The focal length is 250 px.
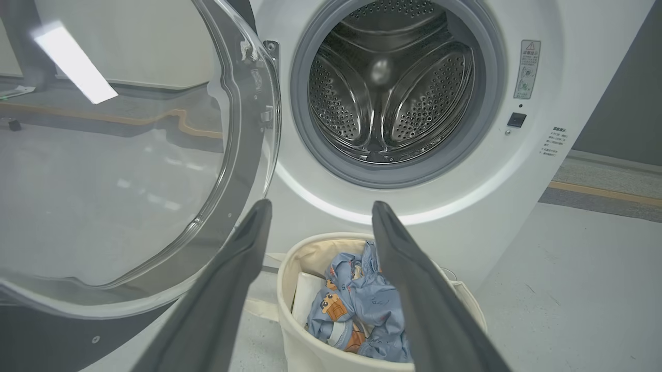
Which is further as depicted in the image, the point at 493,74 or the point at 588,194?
the point at 588,194

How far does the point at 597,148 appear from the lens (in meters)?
1.283

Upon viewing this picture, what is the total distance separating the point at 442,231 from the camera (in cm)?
51.4

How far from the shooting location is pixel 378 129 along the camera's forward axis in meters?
0.828

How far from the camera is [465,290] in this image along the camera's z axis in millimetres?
496

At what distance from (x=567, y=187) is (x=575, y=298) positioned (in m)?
0.611

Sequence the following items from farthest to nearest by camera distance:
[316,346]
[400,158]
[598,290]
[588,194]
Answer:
[588,194]
[598,290]
[400,158]
[316,346]

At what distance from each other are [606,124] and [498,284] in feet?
3.994

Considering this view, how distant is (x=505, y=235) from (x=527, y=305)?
1.097 feet

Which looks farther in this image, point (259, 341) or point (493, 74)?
point (259, 341)

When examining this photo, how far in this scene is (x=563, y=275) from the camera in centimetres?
76.2

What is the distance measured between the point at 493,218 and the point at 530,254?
52.9cm

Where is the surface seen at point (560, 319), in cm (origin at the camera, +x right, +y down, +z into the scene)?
(60.4, 35.9, 63.6)

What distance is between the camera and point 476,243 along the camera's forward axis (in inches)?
20.38

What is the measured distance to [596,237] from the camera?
0.928 meters

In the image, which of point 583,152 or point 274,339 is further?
point 583,152

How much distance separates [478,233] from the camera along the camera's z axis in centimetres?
50.2

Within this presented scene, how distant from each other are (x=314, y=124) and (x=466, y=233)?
368 millimetres

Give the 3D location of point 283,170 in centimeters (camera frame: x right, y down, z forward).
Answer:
(-9.5, -2.4, 50.9)

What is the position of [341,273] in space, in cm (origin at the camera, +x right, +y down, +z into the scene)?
(2.1, 17.7, 49.3)

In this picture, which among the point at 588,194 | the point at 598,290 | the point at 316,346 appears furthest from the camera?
the point at 588,194

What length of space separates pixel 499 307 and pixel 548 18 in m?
0.659

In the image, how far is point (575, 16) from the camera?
300mm
